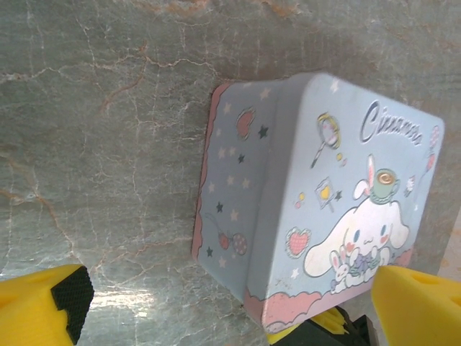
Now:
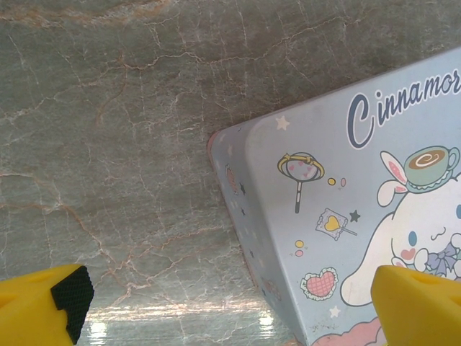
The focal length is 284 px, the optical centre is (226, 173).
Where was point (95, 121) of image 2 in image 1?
[100, 109]
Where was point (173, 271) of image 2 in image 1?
[142, 278]
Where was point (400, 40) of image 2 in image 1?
hidden
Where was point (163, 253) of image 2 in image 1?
[136, 260]
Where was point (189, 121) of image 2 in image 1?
[192, 131]
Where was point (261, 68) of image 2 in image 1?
hidden
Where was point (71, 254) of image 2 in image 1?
[35, 254]
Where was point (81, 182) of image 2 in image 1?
[67, 173]
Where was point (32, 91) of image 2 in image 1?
[32, 54]
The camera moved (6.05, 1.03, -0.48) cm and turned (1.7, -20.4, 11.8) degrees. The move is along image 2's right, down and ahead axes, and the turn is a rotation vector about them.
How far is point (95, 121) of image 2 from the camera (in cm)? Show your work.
Same point in image 1: (100, 109)
Lens distortion: small
With the camera's turn undone = (100, 109) rotated by (-1.7, 20.4, -11.8) degrees = (200, 138)
Shift in x = 200 - 95 = 105 px
Pixels from centre = 200 - 226 = -26 px
Depth = (focal length * move right - pixels from centre * move ahead) / shift = (284 * 6.05 - (-26) * (-0.48)) / 105 = (1718.2 - 12.48) / 105 = 1705.72 / 105 = 16.2 cm
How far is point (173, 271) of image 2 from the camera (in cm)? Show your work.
Same point in image 1: (142, 278)
Lens distortion: small
With the camera's turn undone = (142, 278) rotated by (-1.7, 20.4, -11.8) degrees = (268, 289)
Shift in x = 268 - 173 = 95 px
Pixels from centre = 268 - 226 = 42 px
Depth = (focal length * move right - pixels from centre * move ahead) / shift = (284 * 6.05 - 42 * (-0.48)) / 95 = (1718.2 - (-20.16)) / 95 = 1738.36 / 95 = 18.3 cm
